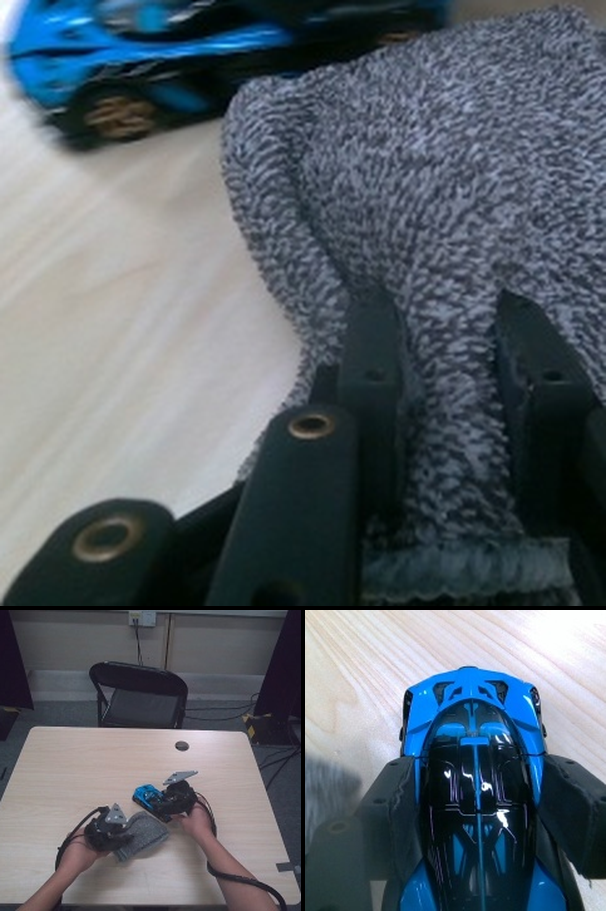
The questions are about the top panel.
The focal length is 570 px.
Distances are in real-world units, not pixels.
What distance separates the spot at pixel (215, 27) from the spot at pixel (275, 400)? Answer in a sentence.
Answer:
That's roughly 111 millimetres.
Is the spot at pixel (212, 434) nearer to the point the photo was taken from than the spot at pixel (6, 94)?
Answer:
yes
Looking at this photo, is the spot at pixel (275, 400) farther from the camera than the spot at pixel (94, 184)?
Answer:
no
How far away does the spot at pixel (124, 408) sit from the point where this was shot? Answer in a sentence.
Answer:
It's 158 millimetres away.
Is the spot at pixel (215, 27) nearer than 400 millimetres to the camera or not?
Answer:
yes
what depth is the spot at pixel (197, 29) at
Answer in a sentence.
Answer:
The depth is 173 millimetres.
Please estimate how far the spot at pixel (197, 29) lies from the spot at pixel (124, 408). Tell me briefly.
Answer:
Approximately 111 millimetres.
